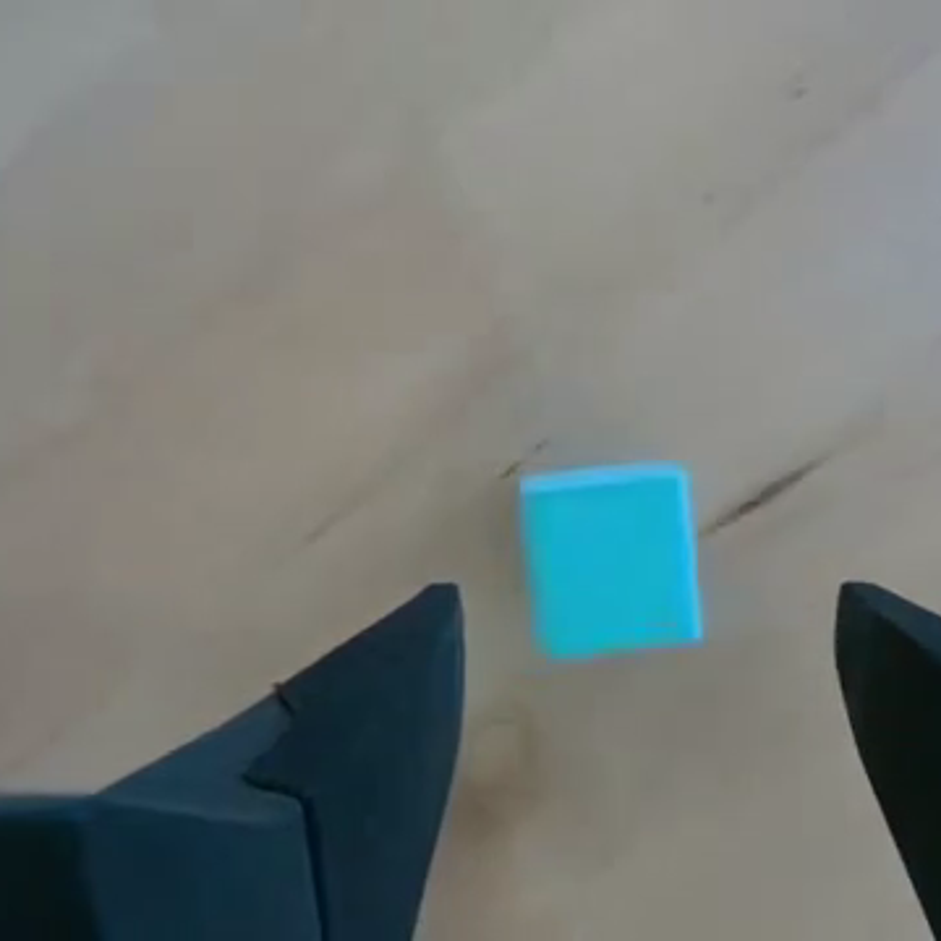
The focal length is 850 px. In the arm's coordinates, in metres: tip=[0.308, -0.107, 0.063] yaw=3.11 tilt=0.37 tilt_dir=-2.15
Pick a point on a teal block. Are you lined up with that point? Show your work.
Teal block: pixel (607, 513)
Where the gripper would land: (571, 579)
Error right in the picture ≈ 0.007 m
Error up in the picture ≈ 0.011 m
Picture right, in the arm's axes = (cos(yaw), sin(yaw)) = (cos(3.11), sin(3.11)) = (-1.000, 0.032)
Picture up, in the arm's axes = (-sin(yaw), cos(yaw)) = (-0.032, -1.000)
Move = error right × picture right + error up × picture up = 0.007 × (-1.000, 0.032) + 0.011 × (-0.032, -1.000) = (-0.007, -0.011) m
Target = tip + move = (0.308, -0.107) + (-0.007, -0.011) = (0.301, -0.118) m
Distance to move = √((-0.007)² + (-0.011)²) = 0.013 m
Lined up (within 0.02 m)? 0.013 < 0.02, so yes
